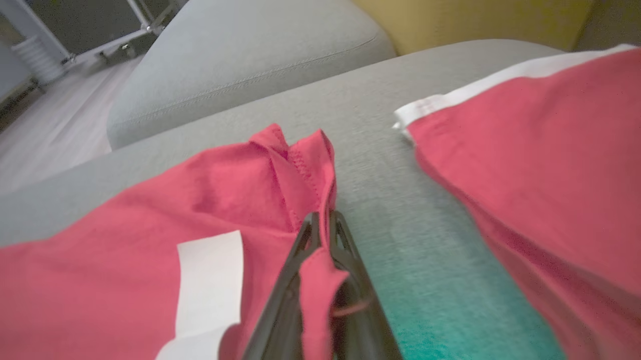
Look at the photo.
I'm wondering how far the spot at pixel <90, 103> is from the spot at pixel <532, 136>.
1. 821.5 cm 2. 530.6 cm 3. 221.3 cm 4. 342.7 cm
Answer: 3
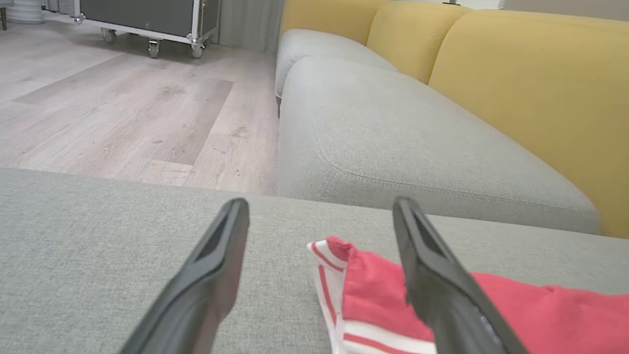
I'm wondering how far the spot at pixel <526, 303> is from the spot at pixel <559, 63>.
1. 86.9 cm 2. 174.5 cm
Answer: 1
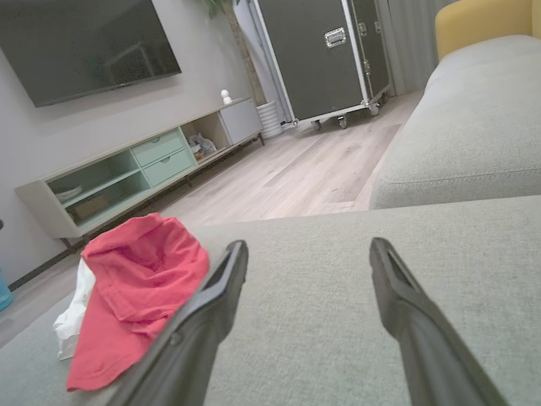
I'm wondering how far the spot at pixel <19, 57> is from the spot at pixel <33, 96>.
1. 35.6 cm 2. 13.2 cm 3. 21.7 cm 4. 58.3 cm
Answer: 3
